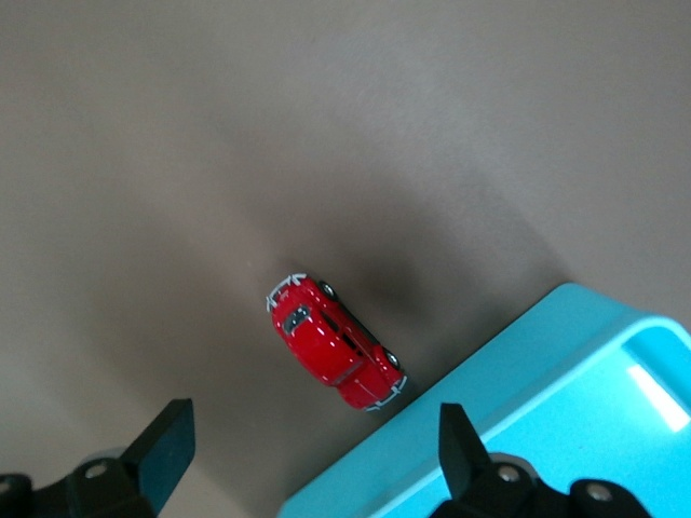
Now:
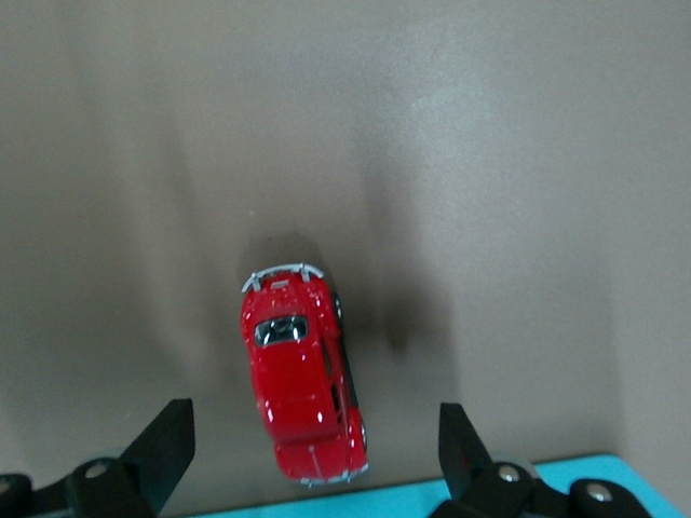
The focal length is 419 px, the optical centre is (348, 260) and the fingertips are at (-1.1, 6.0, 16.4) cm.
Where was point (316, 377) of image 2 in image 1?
[330, 336]
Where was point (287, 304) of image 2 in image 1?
[291, 302]
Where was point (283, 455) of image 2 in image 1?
[345, 395]
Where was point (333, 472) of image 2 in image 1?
[383, 391]
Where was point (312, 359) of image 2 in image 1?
[322, 327]
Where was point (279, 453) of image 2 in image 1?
[343, 395]
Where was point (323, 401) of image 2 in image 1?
[342, 349]
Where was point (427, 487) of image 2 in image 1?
[455, 371]
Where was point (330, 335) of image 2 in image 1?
[328, 307]
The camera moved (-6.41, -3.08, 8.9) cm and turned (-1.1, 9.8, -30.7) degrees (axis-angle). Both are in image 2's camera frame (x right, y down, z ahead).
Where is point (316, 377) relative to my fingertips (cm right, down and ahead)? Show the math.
Match in image 1: (330, 336)
Lens distortion: small
Corrected for the turn = (330, 336) rotated by (1.1, -9.8, 30.7) degrees = (225, 291)
Parallax in x = 225 − 316 = -91 px
Pixels from centre = 225 − 348 = -123 px
Depth = (focal length × move right − pixels from centre × move ahead) ÷ parallax = (419 × (-6.41) − (-123) × 8.9) ÷ (-91) = (-2685.79 − (-1094.7)) ÷ (-91) = -1591.09 ÷ (-91) = 17.5 cm
Right of the camera = (x − centre x) × depth ÷ focal length = (316 − 348) × 17.5 ÷ 419 = -1.3 cm
Down from the camera = (y − centre y) × depth ÷ focal length = (377 − 260) × 17.5 ÷ 419 = 4.9 cm
From the fingertips = (right, down, depth) − fingertips = (-1.3, 4.9, 17.5) − (-1.1, 6.0, 16.4) = (-0.2, -1.1, 1.1) cm
Between the fingers? maybe
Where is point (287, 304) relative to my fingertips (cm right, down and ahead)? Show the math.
Match in image 1: (291, 302)
Lens distortion: small
Corrected for the turn = (291, 302) rotated by (1.1, -9.8, 30.7) degrees = (207, 240)
Parallax in x = 207 − 287 = -80 px
Pixels from centre = 207 − 348 = -141 px
Depth = (focal length × move right − pixels from centre × move ahead) ÷ parallax = (419 × (-6.41) − (-141) × 8.9) ÷ (-80) = (-2685.79 − (-1254.9)) ÷ (-80) = -1430.89 ÷ (-80) = 17.9 cm
Right of the camera = (x − centre x) × depth ÷ focal length = (287 − 348) × 17.9 ÷ 419 = -2.6 cm
Down from the camera = (y − centre y) × depth ÷ focal length = (304 − 260) × 17.9 ÷ 419 = 1.9 cm
From the fingertips = (right, down, depth) − fingertips = (-2.6, 1.9, 17.9) − (-1.1, 6.0, 16.4) = (-1.5, -4.1, 1.5) cm
Between the fingers? no
